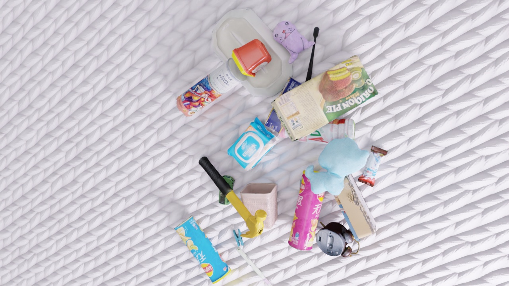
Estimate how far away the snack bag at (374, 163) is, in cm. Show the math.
Endpoints: (379, 147), (365, 183)
Real size ≈ 10.2 cm
Size in the image = √((379 - 365)² + (183 - 147)²) = 39 px
Focal length ≈ 360 px
Distance from the camera = focal length × real size / size in the image = 360 × 10.2 / 39 = 94.2 cm
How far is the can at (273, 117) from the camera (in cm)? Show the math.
Endpoints: (295, 79), (271, 131)
Real size ≈ 14.9 cm
Size in the image = √((295 - 271)² + (131 - 79)²) = 57 px
Distance from the camera = focal length × real size / size in the image = 360 × 14.9 / 57 = 94.1 cm
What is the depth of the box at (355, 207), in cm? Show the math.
Endpoints: (345, 176), (373, 233)
Real size ≈ 16.7 cm
Size in the image = √((373 - 345)² + (233 - 176)²) = 64 px
Distance from the camera = focal length × real size / size in the image = 360 × 16.7 / 64 = 93.9 cm
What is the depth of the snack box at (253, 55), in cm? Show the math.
Endpoints: (237, 66), (267, 49)
Real size ≈ 8.8 cm
Size in the image = √((267 - 237)² + (66 - 49)²) = 34 px
Distance from the camera = focal length × real size / size in the image = 360 × 8.8 / 34 = 93.2 cm
